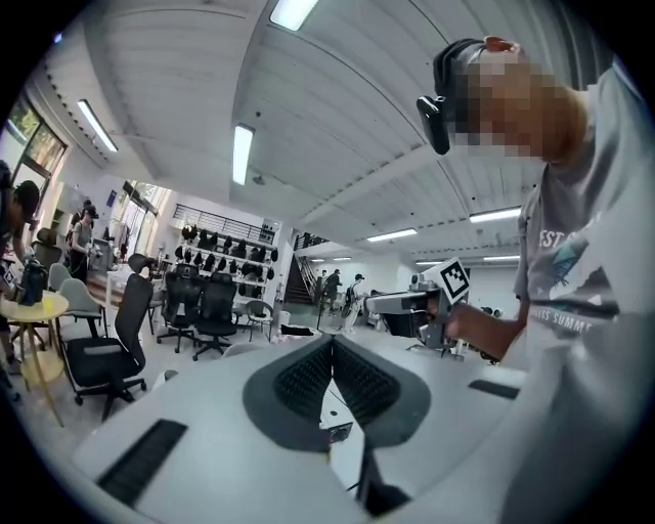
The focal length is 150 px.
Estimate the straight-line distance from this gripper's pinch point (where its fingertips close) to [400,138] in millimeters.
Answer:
2061

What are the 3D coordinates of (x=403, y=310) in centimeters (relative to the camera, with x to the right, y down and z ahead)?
(11.9, 7.9, 22.9)

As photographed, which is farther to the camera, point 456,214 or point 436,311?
point 456,214

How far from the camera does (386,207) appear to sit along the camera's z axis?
9.416 feet

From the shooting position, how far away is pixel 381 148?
1.583 meters

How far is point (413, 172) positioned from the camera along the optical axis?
5.955 ft

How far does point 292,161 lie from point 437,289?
2.481m

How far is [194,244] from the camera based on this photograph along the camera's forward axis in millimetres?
2415

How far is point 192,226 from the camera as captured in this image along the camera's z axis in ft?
7.568

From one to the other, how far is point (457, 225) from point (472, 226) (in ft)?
1.066

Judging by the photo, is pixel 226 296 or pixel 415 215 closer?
pixel 226 296

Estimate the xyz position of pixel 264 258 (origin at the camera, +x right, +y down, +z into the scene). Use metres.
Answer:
(-1.434, -0.071, 3.251)

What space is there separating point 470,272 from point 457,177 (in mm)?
4690

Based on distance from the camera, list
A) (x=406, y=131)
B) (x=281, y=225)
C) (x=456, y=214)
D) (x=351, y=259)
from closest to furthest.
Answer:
(x=406, y=131) < (x=456, y=214) < (x=281, y=225) < (x=351, y=259)

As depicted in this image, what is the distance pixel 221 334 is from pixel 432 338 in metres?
2.117

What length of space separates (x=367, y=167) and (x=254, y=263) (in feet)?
8.870

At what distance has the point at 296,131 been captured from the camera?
149.4 cm

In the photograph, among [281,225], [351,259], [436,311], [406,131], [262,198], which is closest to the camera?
[436,311]

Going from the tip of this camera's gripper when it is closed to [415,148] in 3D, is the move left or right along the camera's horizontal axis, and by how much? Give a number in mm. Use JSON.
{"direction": "right", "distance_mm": 994}

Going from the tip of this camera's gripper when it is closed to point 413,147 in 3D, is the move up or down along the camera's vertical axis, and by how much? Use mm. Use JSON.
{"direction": "up", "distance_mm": 1387}

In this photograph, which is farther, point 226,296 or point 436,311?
point 226,296

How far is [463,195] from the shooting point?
1.921 m

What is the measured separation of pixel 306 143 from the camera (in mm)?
1680

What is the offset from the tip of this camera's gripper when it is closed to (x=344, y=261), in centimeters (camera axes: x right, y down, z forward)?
(51.5, -5.9, 534.0)

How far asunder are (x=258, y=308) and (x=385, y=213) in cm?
325.9

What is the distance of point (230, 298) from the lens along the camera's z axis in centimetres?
209.3

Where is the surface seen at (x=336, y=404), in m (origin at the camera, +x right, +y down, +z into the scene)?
(0.027, 0.601, 0.509)
